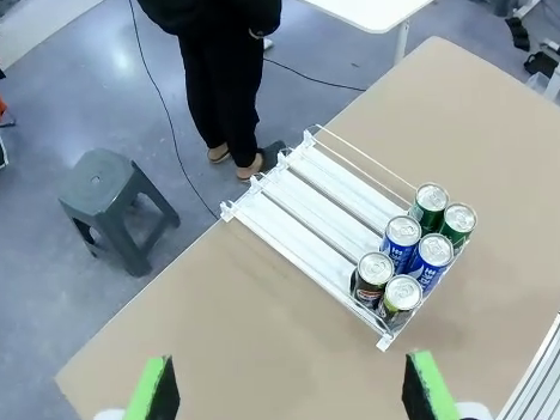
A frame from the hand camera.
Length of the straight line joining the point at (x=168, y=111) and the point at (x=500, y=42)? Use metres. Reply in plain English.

Measured in 3D, the distance from the point at (x=168, y=111) to the point at (x=500, y=42) is 2.11 metres.

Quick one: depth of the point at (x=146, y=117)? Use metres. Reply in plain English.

The point at (x=146, y=117) lies at roughly 2.19 metres from the camera.

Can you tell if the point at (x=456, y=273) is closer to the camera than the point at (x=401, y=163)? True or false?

true

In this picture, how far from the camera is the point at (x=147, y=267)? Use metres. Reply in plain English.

From where the picture was taken, the point at (x=147, y=267) is about 1.69 metres away.

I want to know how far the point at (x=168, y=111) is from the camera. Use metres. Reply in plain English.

The distance between the camera and the point at (x=168, y=111) comes out to 2.18 metres.

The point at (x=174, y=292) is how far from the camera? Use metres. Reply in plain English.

From where the picture was taken, the point at (x=174, y=292) is about 0.72 metres away.

